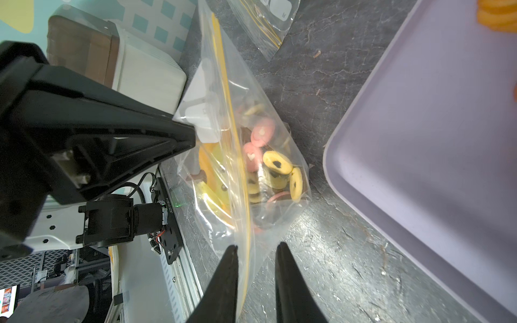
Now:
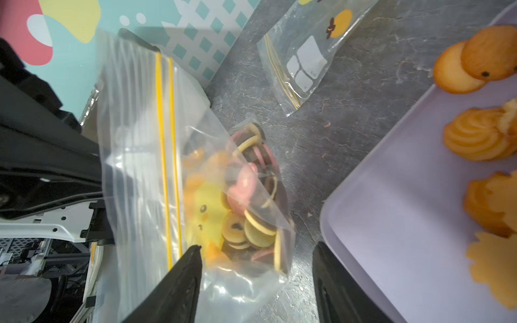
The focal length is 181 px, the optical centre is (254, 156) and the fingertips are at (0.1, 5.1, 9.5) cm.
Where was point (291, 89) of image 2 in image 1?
[267, 23]
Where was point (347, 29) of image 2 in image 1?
out of view
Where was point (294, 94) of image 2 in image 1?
[272, 29]
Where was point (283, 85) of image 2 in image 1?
[257, 23]
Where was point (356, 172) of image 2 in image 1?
[362, 94]
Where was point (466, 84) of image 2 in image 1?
out of view
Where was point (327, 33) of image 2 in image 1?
out of view
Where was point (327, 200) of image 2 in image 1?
[328, 143]
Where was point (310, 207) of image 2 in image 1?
[311, 156]
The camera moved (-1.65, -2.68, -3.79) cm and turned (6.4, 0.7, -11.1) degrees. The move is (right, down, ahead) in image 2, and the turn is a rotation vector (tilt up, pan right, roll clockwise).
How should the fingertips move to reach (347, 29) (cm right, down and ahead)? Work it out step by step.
Match in image 1: out of view, so can't triangulate
Depth by eye ~ 20.6 cm
Right of the camera ~ 10.7 cm
Down from the camera ~ -13.5 cm
From the fingertips = (right, down, depth) - fingertips = (10.7, -13.5, 20.6) - (0.1, 5.1, 9.5) = (10.6, -18.6, 11.1) cm
Between the fingers? no
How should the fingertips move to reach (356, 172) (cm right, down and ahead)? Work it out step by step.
Match in image 1: (362, 94)
Lens distortion: small, but non-square pixels can throw off triangulation
Depth by eye ~ 19.8 cm
Right of the camera = (x - centre x) * depth / focal length = (356 - 254) * 19.8 / 181 = 11.2 cm
Down from the camera = (y - centre y) * depth / focal length = (172 - 156) * 19.8 / 181 = 1.8 cm
From the fingertips = (right, down, depth) - fingertips = (11.2, 1.8, 19.8) - (0.1, 5.1, 9.5) = (11.1, -3.3, 10.3) cm
Between the fingers? no
